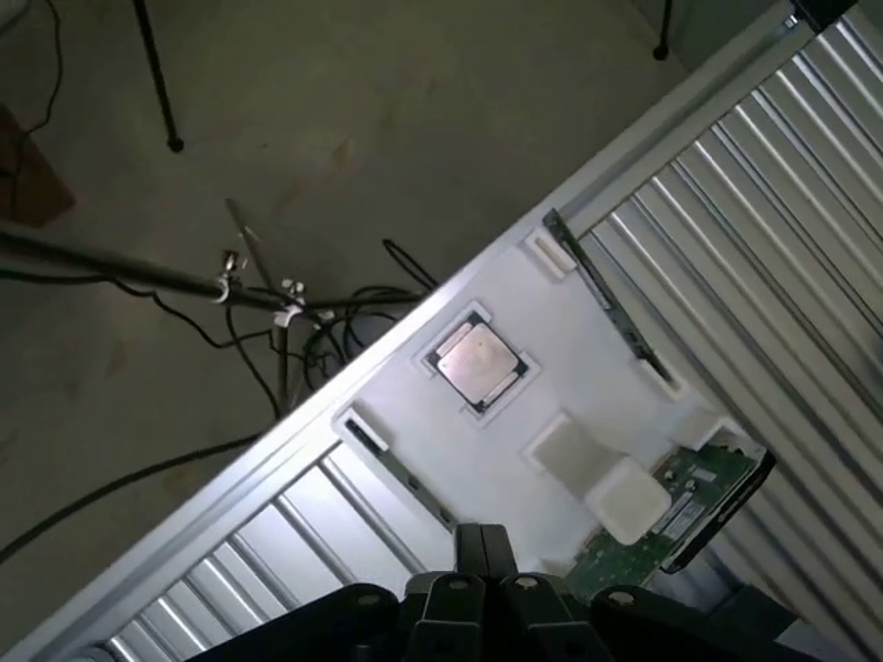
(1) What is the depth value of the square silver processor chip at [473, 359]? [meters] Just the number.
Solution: 0.35
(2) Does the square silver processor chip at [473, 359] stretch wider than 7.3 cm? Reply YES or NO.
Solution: NO
